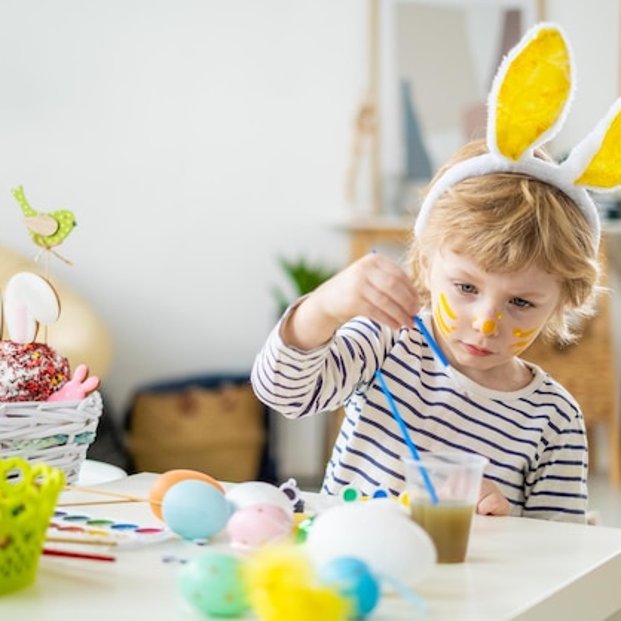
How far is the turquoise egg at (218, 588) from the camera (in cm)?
76.7
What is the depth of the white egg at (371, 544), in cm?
82.5
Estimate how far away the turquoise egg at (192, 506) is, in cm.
99.0
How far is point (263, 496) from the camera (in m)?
1.029
